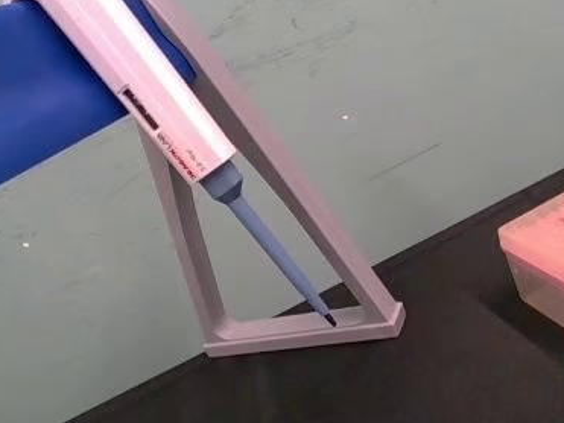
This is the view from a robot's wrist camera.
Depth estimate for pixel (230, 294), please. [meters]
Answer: 0.759 meters
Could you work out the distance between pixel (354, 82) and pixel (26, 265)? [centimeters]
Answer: 41.8 centimeters
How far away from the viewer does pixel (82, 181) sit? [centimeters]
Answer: 67.4 centimeters
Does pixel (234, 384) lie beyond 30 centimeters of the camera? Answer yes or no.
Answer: yes
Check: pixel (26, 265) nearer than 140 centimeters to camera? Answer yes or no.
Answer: yes
